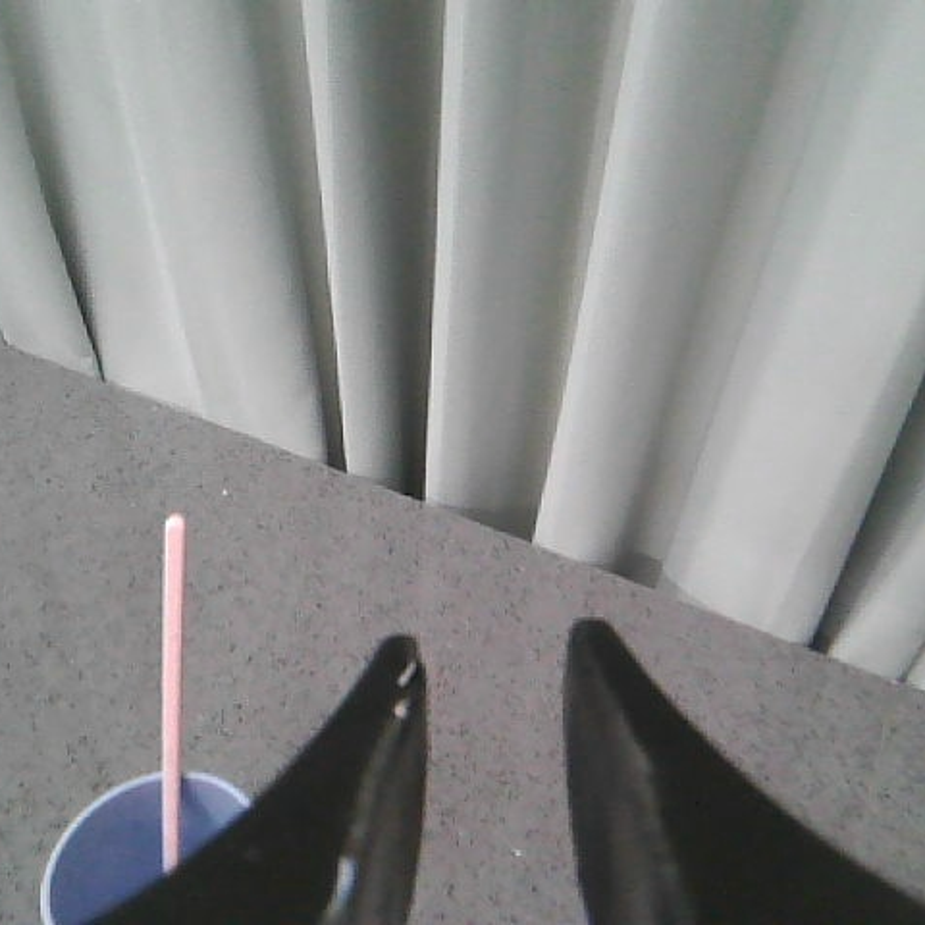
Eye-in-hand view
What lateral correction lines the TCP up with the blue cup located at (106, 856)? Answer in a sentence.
The side-to-side move that centers the gripper on the blue cup located at (106, 856) is 15.1 centimeters left.
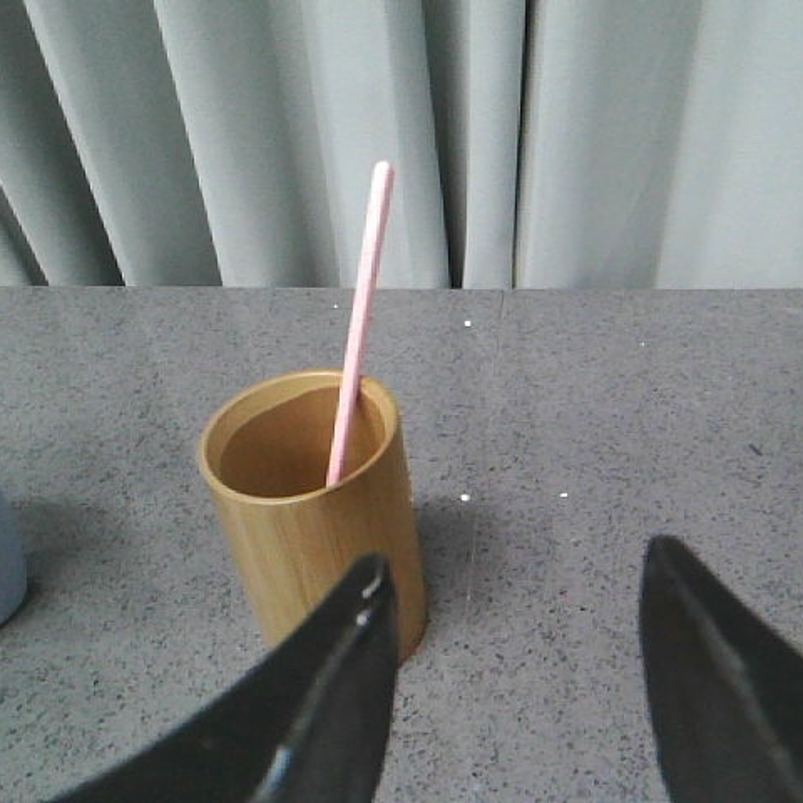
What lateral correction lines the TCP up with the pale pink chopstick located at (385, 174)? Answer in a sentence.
The side-to-side move that centers the gripper on the pale pink chopstick located at (385, 174) is 5.8 centimeters left.
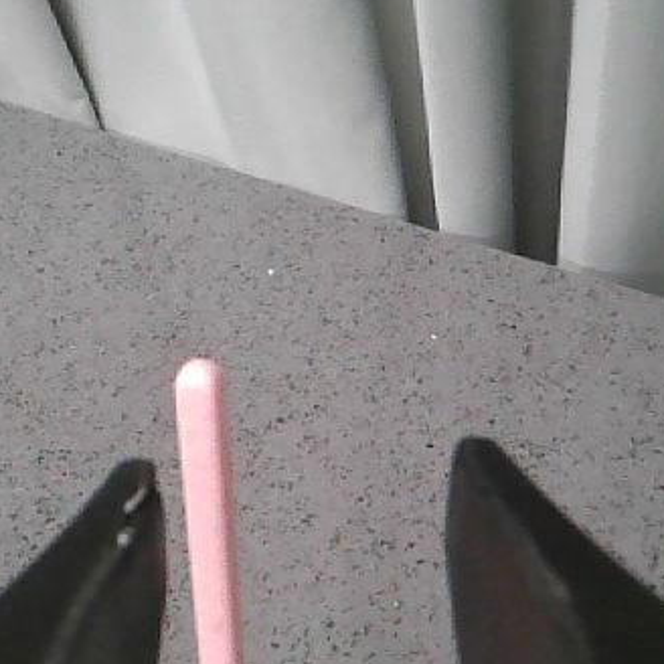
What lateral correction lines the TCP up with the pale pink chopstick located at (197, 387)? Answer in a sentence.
The side-to-side move that centers the gripper on the pale pink chopstick located at (197, 387) is 2.0 centimeters left.
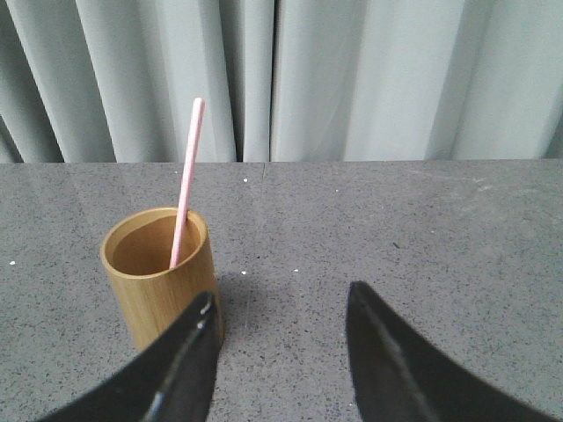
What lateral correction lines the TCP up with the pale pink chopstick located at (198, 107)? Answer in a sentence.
The side-to-side move that centers the gripper on the pale pink chopstick located at (198, 107) is 6.9 centimeters left.
